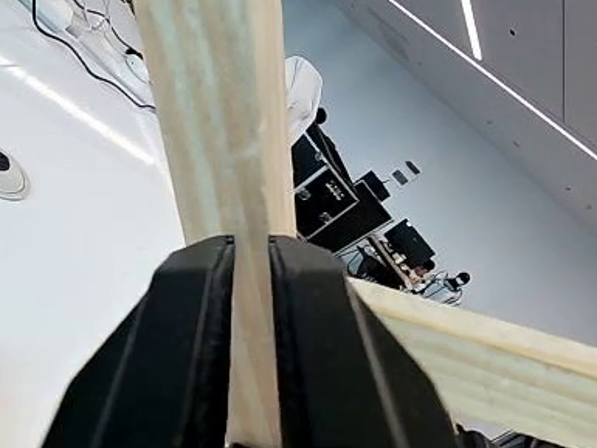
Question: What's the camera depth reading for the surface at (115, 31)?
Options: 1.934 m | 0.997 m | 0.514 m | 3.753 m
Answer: 0.997 m

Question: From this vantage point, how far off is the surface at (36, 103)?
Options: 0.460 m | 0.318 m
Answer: 0.460 m

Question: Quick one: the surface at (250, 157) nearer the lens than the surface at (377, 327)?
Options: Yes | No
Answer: No

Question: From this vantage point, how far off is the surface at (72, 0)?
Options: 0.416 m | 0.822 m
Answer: 0.822 m

